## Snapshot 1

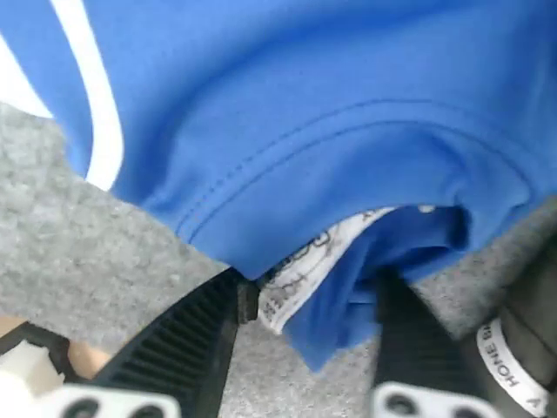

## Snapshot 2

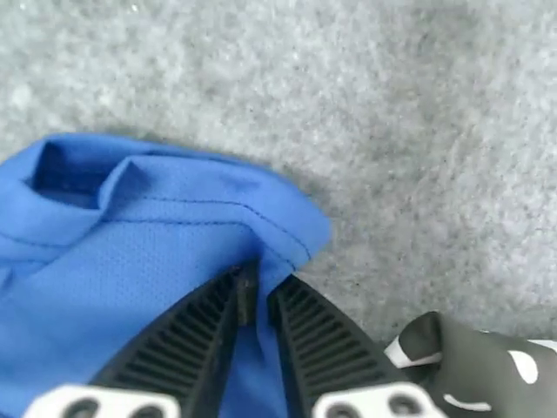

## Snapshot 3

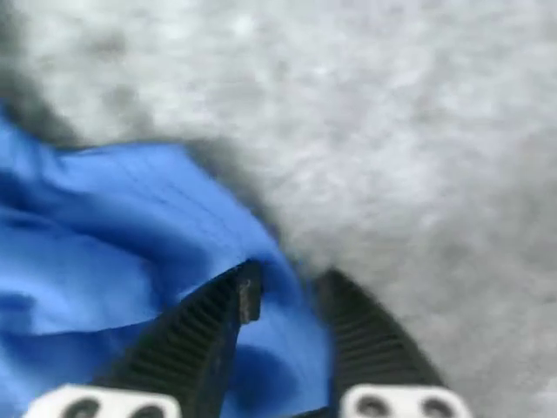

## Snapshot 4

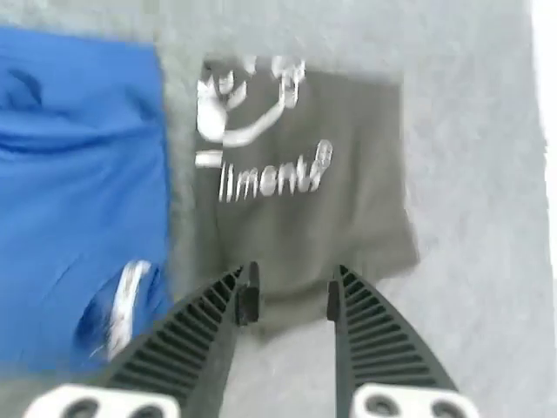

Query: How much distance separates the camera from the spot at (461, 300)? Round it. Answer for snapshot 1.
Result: Depth: 13 centimeters.
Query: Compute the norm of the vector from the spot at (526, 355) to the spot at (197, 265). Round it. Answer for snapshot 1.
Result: It's about 10 centimeters.
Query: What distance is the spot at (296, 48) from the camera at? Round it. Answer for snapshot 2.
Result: It's roughly 11 centimeters from the lens.
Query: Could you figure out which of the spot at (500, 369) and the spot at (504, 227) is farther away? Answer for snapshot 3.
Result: It's the spot at (500, 369).
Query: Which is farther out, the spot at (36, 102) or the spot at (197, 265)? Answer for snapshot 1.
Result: The spot at (197, 265), it's more distant.
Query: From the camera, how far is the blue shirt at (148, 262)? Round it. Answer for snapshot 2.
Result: Depth: 11 centimeters.
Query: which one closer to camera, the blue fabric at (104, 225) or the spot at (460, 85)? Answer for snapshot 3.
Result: Going with the spot at (460, 85).
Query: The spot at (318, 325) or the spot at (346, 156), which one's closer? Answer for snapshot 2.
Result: The spot at (318, 325), I think.
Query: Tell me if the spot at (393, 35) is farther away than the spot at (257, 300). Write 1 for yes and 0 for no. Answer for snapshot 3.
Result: 0
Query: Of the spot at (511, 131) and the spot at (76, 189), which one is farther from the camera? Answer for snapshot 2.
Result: The spot at (511, 131) is more distant.
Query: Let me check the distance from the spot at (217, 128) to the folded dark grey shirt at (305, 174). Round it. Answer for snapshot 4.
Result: Approximately 7 centimeters.
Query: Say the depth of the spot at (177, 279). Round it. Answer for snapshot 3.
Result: Roughly 12 centimeters.
